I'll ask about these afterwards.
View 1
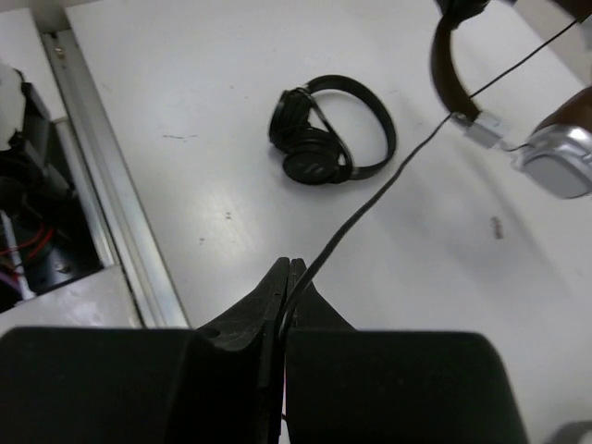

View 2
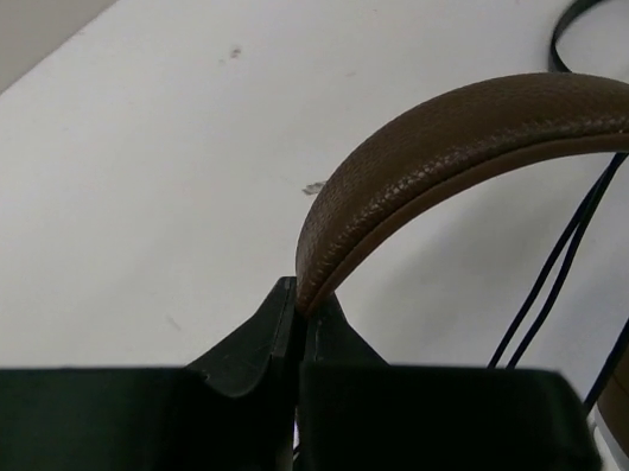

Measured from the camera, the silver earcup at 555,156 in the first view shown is 11 inches away.
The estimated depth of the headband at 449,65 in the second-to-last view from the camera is 12 inches.
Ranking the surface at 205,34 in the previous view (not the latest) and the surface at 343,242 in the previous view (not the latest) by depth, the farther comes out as the surface at 205,34 in the previous view (not the latest).
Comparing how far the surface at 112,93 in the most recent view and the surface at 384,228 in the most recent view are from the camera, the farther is the surface at 112,93 in the most recent view.
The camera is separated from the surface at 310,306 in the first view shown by 4 inches.
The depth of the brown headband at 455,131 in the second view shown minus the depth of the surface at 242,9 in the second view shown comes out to -15 inches.
